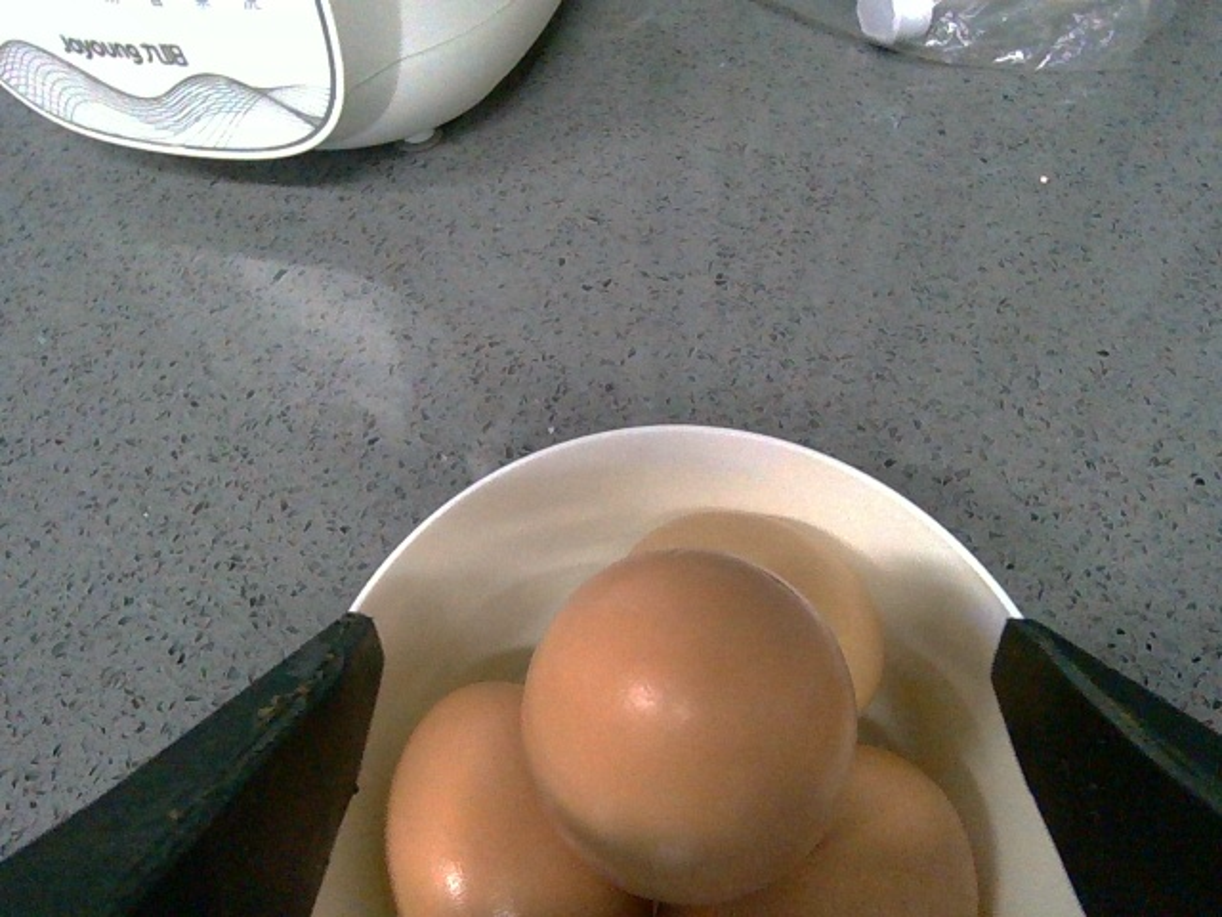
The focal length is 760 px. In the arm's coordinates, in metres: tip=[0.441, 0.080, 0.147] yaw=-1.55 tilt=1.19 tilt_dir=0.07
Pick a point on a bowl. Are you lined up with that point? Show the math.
Bowl: at (464, 597)
Spot straight below the gripper: (672, 637)
Offset right in the picture ≈ -0.039 m
Offset up in the picture ≈ 0.025 m
Picture right, in the arm's axes = (cos(yaw), sin(yaw)) = (cos(-1.55), sin(-1.55)) = (0.021, -1.000)
Picture up, in the arm's axes = (-sin(yaw), cos(yaw)) = (1.000, 0.021)
Move = offset right * picture right + offset up * picture up = -0.039 * (0.021, -1.000) + 0.025 * (1.000, 0.021) = (0.024, 0.040) m
Target = tip + move = (0.441, 0.080) + (0.024, 0.040) = (0.465, 0.120) m
Length of the move = sqrt(0.024^2 + 0.040^2) = 0.047 m
Lined up (within 0.02 m)? 0.047 >= 0.02, so no
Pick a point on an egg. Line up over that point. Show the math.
Egg: at (690, 711)
Spot straight below the gripper: (672, 637)
Offset right in the picture ≈ 0.002 m
Offset up in the picture ≈ -0.014 m
Picture right, in the arm's axes = (cos(yaw), sin(yaw)) = (cos(-1.55), sin(-1.55)) = (0.021, -1.000)
Picture up, in the arm's axes = (-sin(yaw), cos(yaw)) = (1.000, 0.021)
Move = offset right * picture right + offset up * picture up = 0.002 * (0.021, -1.000) + (-0.014) * (1.000, 0.021) = (-0.014, -0.002) m
Target = tip + move = (0.441, 0.080) + (-0.014, -0.002) = (0.427, 0.078) m
Length of the move = sqrt((-0.014)^2 + (-0.002)^2) = 0.014 m
Lined up before the move (within 0.02 m)? 0.014 < 0.02, so yes
